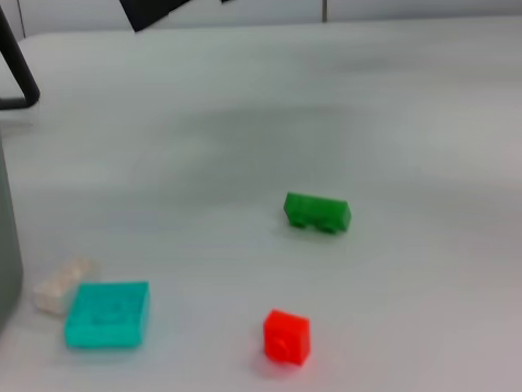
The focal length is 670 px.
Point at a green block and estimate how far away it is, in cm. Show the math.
Pixel: (327, 215)
Endpoints: (285, 208), (350, 219)
Span in pixels = √((350 − 285)² + (219 − 208)²) = 66 px
True span ≈ 3.3 cm
Distance = focal length × true span / span in pixels = 670 × 3.3 / 66 = 33.5 cm
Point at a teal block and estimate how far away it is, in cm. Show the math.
Pixel: (108, 315)
Endpoints: (69, 315), (147, 315)
Span in pixels = 147 − 69 = 78 px
True span ≈ 3.3 cm
Distance = focal length × true span / span in pixels = 670 × 3.3 / 78 = 28.3 cm
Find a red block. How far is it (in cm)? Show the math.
Pixel: (285, 332)
Endpoints: (283, 361), (289, 314)
Span in pixels = √((289 − 283)² + (361 − 314)²) = 47 px
True span ≈ 1.8 cm
Distance = focal length × true span / span in pixels = 670 × 1.8 / 47 = 25.7 cm
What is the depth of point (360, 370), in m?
0.26
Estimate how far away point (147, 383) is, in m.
0.26
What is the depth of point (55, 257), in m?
0.35
